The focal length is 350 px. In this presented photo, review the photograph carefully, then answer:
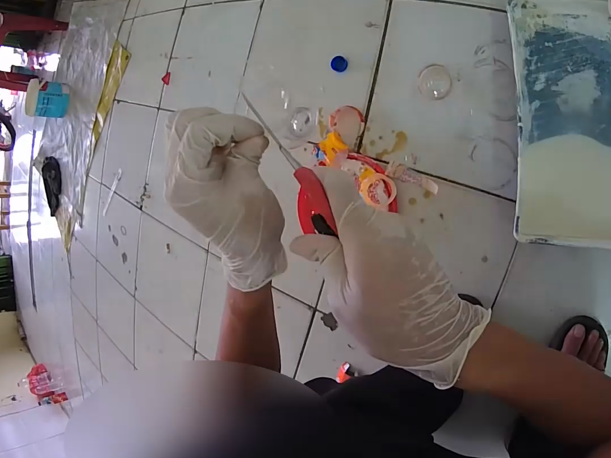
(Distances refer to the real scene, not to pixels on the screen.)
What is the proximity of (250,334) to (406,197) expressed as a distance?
0.359 metres

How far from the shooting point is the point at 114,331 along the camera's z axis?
117.6 cm

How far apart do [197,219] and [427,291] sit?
15.5 cm

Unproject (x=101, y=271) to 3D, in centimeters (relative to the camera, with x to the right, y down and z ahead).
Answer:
(-78.1, 18.1, 117.5)

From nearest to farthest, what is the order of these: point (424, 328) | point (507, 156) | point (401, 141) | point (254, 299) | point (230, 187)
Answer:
1. point (424, 328)
2. point (230, 187)
3. point (254, 299)
4. point (507, 156)
5. point (401, 141)

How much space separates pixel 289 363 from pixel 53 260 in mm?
1566

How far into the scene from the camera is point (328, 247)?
225 millimetres

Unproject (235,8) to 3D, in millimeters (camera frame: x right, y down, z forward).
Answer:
(-165, -525, 702)

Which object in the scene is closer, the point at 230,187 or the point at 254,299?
the point at 230,187

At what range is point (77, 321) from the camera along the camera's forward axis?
1.424 meters

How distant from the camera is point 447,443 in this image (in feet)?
1.533

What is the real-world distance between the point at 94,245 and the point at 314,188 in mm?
1273

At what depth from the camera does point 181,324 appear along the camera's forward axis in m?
0.932

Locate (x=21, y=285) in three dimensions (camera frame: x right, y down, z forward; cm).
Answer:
(-243.1, 56.9, 226.0)

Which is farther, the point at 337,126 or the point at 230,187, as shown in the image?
the point at 337,126

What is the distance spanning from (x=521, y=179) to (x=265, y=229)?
1.143 feet

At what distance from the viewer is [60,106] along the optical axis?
1.238 metres

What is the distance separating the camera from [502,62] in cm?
44.6

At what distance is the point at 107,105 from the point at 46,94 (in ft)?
1.643

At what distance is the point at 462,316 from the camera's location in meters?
0.203

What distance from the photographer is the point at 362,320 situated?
20.1 centimetres

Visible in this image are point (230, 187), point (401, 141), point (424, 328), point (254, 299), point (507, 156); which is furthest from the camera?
point (401, 141)

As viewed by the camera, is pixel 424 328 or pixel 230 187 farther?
pixel 230 187
